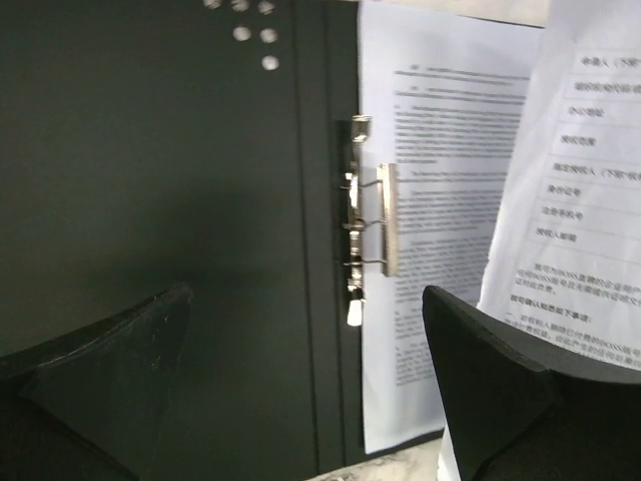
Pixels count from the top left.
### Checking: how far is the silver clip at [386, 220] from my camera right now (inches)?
Depth: 9.4 in.

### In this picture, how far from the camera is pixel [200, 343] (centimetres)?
About 23.0 cm from the camera.

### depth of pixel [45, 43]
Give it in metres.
About 0.186 m.

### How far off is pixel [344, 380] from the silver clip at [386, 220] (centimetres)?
It comes to 11.2 cm.

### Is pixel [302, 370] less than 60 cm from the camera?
yep

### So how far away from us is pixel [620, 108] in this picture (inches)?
Close to 7.1 in.

